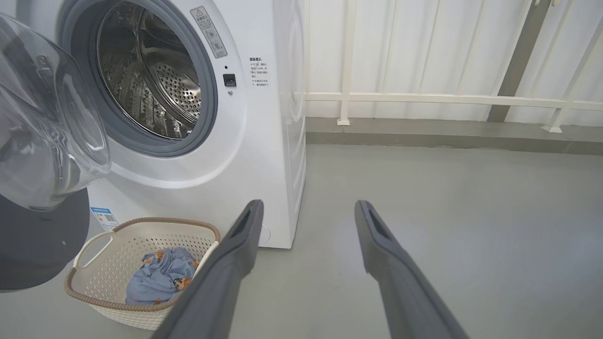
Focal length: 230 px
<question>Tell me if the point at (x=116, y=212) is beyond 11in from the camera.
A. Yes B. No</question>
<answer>A</answer>
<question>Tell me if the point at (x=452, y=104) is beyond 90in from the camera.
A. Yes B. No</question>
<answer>B</answer>
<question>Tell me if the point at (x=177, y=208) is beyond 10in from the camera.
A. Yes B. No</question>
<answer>A</answer>
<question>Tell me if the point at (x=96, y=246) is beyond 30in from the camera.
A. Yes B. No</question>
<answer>B</answer>
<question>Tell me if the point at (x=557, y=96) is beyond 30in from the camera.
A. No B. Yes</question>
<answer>B</answer>
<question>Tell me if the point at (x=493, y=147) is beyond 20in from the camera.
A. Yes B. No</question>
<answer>A</answer>
